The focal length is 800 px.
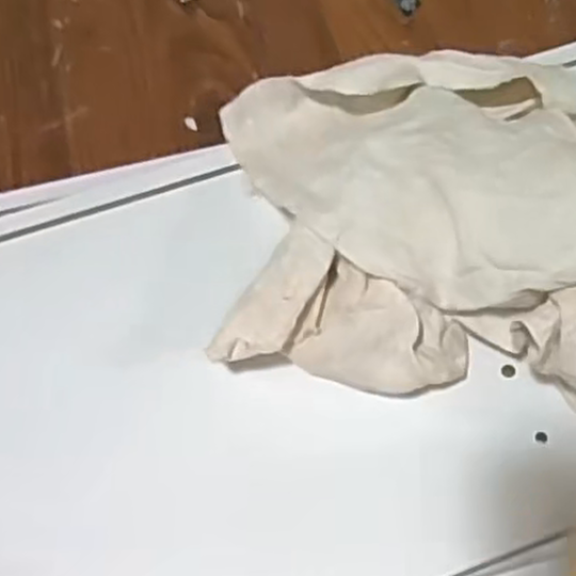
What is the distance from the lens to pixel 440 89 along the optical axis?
372 millimetres

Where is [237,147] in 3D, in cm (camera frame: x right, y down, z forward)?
(-2.4, -7.1, 41.2)

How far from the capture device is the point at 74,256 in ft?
1.322

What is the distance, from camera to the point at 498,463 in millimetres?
319

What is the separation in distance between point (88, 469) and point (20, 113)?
0.260m

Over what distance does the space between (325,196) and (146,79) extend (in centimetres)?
24.8

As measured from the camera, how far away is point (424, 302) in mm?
323

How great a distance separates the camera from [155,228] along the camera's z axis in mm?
401

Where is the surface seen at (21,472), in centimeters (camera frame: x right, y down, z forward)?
(-12.1, 8.5, 39.1)

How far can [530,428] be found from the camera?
12.58 inches

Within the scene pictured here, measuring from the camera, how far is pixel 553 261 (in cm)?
28.4

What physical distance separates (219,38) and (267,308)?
0.285 m

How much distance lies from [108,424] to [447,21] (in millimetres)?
340

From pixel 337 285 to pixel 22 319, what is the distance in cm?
15.6

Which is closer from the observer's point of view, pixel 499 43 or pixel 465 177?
pixel 465 177

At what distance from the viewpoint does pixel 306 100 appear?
41.4cm

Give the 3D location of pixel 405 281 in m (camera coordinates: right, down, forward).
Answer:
(0.048, -0.003, 0.317)

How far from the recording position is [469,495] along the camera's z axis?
12.59 inches

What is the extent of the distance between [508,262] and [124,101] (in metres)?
0.320
